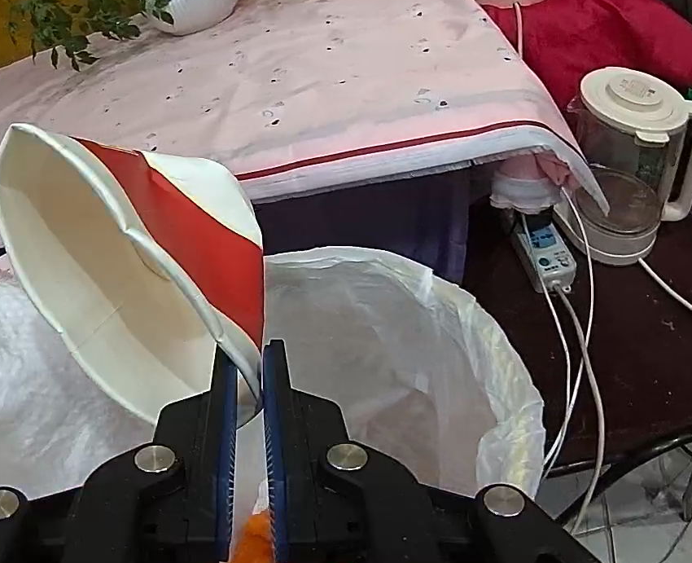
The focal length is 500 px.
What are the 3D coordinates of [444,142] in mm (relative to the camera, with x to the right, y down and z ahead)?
(71, -94, 337)

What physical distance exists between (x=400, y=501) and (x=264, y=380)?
0.04 m

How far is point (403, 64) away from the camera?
427 mm

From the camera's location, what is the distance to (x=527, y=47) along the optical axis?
1.903ft

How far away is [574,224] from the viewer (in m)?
0.59

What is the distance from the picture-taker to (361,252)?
297 mm

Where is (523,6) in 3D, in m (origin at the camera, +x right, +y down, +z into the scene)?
(0.263, -0.364, 0.594)

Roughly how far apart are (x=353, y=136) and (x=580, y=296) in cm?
37.0

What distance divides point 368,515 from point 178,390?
0.07 m

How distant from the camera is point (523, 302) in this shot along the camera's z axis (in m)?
0.58

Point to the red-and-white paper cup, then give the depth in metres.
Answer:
(127,275), 0.119 metres

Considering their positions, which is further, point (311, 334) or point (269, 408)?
point (311, 334)

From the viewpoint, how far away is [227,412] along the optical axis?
0.307ft

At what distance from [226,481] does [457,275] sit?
574 mm

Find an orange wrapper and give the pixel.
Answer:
(248,556)

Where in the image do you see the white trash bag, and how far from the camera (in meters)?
(420, 340), 0.299 meters

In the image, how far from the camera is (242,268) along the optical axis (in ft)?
0.49

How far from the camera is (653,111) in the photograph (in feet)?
1.50

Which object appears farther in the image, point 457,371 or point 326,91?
point 326,91

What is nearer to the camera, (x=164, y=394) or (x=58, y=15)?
(x=164, y=394)
